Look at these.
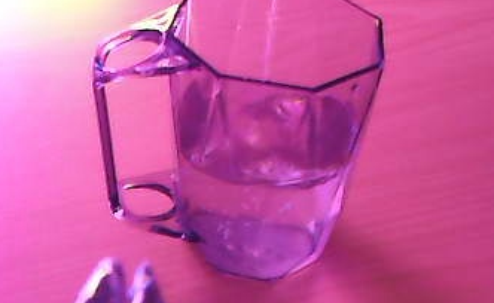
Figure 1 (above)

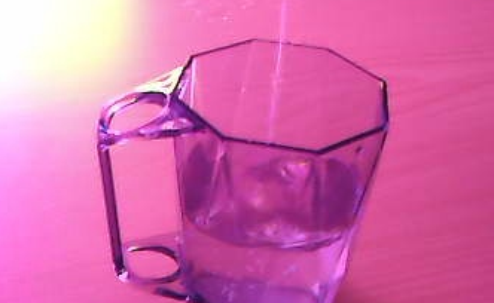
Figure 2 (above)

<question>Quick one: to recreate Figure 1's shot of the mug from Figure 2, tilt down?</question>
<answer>yes</answer>
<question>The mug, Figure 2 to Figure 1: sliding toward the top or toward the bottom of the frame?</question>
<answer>toward the top</answer>
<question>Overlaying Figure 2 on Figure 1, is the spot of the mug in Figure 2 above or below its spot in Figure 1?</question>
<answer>below</answer>
